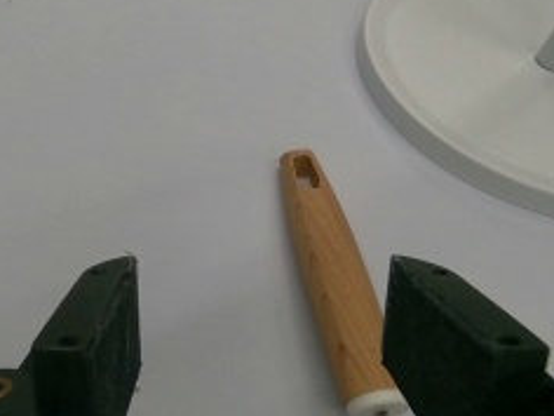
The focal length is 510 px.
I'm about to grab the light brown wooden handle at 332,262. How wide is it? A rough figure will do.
2 centimetres
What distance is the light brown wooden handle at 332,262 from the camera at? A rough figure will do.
18 centimetres
